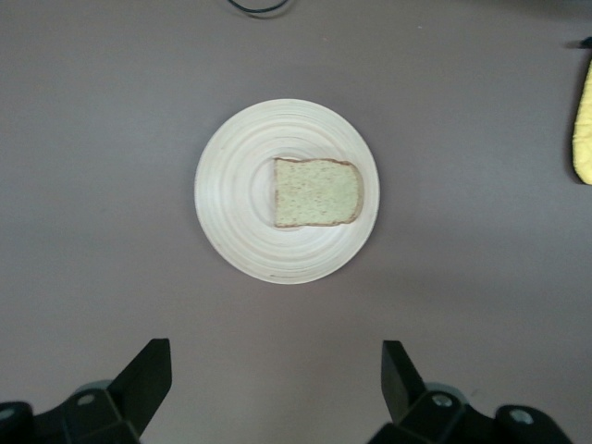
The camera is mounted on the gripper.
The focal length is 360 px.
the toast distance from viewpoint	58.2 cm
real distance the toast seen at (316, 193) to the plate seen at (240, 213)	13.2 cm
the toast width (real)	14.3 cm
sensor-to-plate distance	60.6 cm
